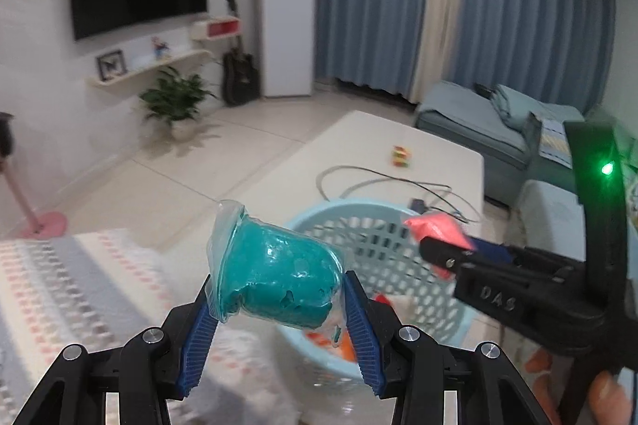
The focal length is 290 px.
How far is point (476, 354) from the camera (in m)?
0.06
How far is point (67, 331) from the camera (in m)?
0.16
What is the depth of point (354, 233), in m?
0.44
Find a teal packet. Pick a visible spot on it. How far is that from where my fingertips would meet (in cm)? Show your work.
Where the fingertips would meet: pixel (283, 284), depth ≈ 13.1 cm
Teal packet: pixel (268, 271), depth ≈ 10.5 cm
Ahead = object depth − fingertip depth = 10.5 − 13.1 = -2.6 cm
Right of the fingertips ≈ -0.5 cm
Down from the fingertips ≈ -1.2 cm
Straight-line distance = √(ahead² + right² + down²) = √((-2.6)² + (-0.5)² + (-1.2)²) = 2.9 cm
